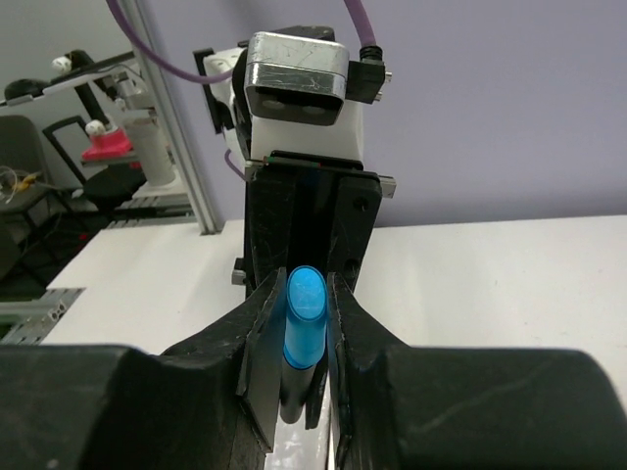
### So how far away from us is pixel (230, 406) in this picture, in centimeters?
roughly 5.7 cm

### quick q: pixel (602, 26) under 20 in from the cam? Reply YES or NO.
NO

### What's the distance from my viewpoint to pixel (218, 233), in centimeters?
roughly 86.4 cm

